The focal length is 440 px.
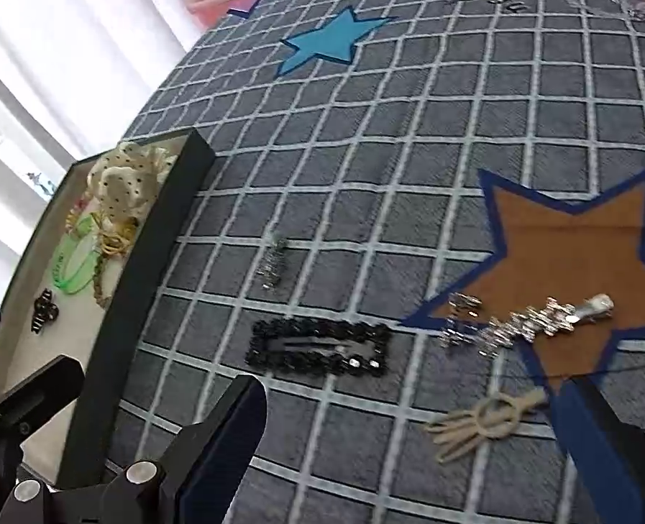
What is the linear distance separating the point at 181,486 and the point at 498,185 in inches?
8.72

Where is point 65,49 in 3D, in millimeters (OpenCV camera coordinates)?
(-581, -444, 759)

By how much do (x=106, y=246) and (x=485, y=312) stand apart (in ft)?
1.001

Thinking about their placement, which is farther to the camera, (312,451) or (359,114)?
(359,114)

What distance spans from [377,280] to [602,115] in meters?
0.178

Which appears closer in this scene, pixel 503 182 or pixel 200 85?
pixel 503 182

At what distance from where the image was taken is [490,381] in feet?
0.597

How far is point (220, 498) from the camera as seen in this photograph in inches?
3.23

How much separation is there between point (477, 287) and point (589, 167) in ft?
0.328

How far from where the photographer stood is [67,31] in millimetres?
748

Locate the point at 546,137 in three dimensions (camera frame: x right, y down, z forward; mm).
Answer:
(133, -77, 236)

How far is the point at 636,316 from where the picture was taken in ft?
0.535

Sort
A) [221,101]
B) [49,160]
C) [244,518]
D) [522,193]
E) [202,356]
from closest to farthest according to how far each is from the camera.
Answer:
[244,518]
[522,193]
[202,356]
[221,101]
[49,160]

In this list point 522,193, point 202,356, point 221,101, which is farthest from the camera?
point 221,101

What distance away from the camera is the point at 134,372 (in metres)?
0.280

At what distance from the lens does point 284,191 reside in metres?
0.305

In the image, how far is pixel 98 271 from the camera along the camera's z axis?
1.134ft

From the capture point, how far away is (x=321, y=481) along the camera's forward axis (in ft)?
0.625

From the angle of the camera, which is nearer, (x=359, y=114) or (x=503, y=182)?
(x=503, y=182)

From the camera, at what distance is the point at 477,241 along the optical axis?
222 millimetres

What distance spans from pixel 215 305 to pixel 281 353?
0.218 feet

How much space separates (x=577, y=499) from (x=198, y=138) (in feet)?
1.168

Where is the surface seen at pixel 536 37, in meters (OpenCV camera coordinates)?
(0.161, -0.182, 0.288)
